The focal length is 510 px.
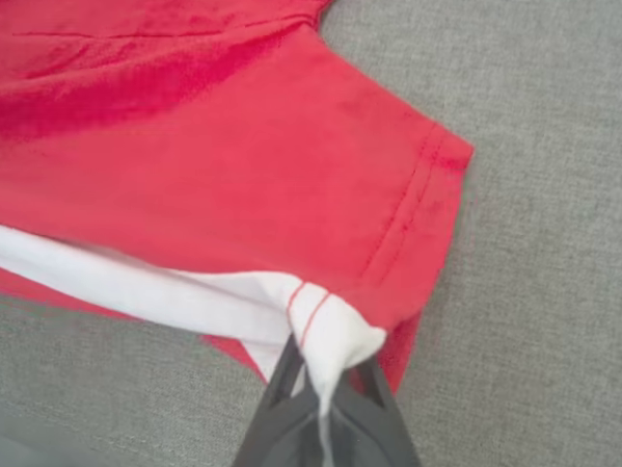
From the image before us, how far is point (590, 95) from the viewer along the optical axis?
220 mm

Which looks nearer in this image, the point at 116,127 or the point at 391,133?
the point at 391,133

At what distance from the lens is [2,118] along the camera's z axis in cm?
26.4

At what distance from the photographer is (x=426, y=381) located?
0.192 meters

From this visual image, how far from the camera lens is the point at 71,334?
237mm

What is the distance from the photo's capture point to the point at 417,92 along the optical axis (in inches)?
9.35

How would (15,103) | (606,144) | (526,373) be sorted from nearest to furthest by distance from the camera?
(526,373) → (606,144) → (15,103)

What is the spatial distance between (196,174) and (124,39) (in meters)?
0.083

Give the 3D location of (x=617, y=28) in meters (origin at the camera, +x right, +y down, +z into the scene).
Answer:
(0.138, -0.092, 0.232)

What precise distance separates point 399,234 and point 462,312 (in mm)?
41

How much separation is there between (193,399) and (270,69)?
0.155 meters

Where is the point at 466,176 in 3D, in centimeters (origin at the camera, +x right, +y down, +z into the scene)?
(6.7, -2.4, 21.7)

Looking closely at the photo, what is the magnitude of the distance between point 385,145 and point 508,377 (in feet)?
0.361

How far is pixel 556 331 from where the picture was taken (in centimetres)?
18.6

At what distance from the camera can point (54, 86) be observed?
0.848 ft

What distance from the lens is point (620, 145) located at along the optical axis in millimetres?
208

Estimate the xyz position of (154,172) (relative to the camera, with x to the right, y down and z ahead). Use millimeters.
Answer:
(-70, -27, 238)

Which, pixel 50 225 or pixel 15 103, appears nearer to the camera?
pixel 50 225

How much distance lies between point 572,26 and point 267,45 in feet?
0.461

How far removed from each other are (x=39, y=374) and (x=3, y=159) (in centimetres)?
10.3

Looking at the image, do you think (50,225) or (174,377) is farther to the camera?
(174,377)

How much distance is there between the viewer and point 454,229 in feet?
0.688

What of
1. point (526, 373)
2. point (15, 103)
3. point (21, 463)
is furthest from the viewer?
point (15, 103)
